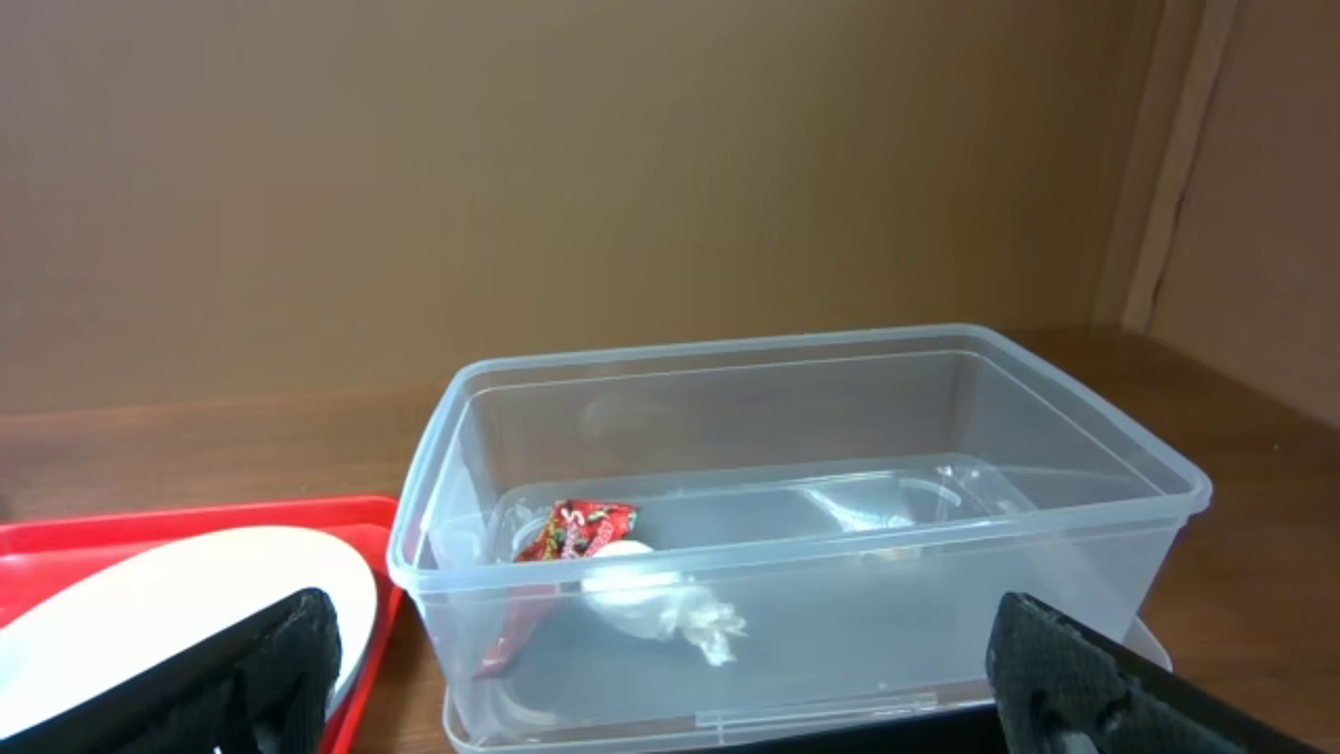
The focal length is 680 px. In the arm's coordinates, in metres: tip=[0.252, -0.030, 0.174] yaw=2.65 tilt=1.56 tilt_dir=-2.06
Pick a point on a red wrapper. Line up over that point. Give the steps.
Red wrapper: pixel (589, 524)
Spot straight below the gripper: below the picture
Offset right in the picture ≈ -0.051 m
Offset up in the picture ≈ 0.244 m
Picture right, in the arm's axes = (cos(yaw), sin(yaw)) = (cos(2.65), sin(2.65)) = (-0.882, 0.472)
Picture up, in the arm's axes = (-sin(yaw), cos(yaw)) = (-0.472, -0.882)
Move = offset right × picture right + offset up × picture up = -0.051 × (-0.882, 0.472) + 0.244 × (-0.472, -0.882) = (-0.070, -0.239) m
Target = tip + move = (0.252, -0.030) + (-0.070, -0.239) = (0.182, -0.269) m
Length of the move = √((-0.070)² + (-0.239)²) = 0.249 m
Already lined up (within 0.02 m)? 0.249 ≥ 0.02, so no
